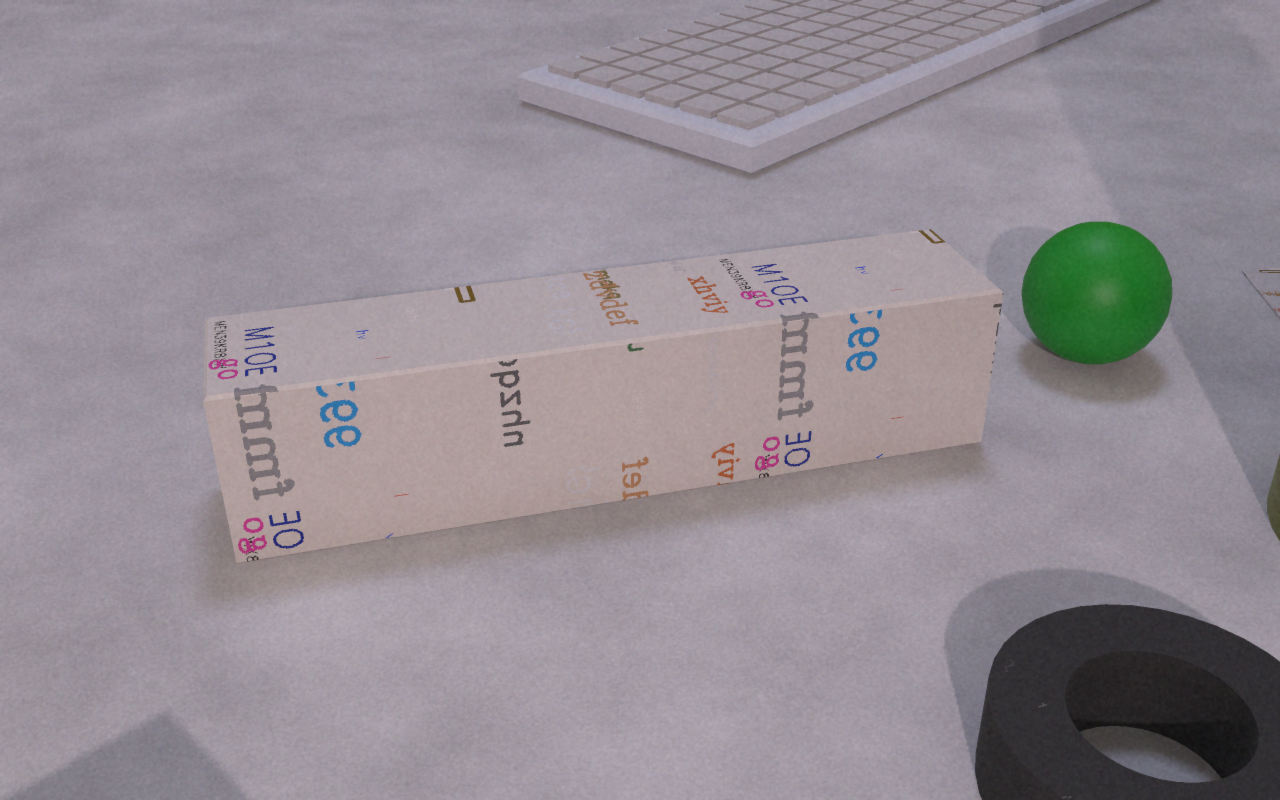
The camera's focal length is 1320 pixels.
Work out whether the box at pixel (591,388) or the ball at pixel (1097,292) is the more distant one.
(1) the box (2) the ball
(2)
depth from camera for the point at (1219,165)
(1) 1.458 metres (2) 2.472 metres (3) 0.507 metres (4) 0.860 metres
(3)
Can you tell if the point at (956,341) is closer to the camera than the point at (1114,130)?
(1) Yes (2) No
(1)
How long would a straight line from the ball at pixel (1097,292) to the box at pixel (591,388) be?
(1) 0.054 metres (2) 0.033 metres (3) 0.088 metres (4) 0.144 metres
(4)
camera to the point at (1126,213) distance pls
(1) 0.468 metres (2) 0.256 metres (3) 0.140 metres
(1)
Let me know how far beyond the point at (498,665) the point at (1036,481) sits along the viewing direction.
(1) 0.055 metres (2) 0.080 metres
(1)
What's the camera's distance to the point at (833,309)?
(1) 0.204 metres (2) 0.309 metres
(2)
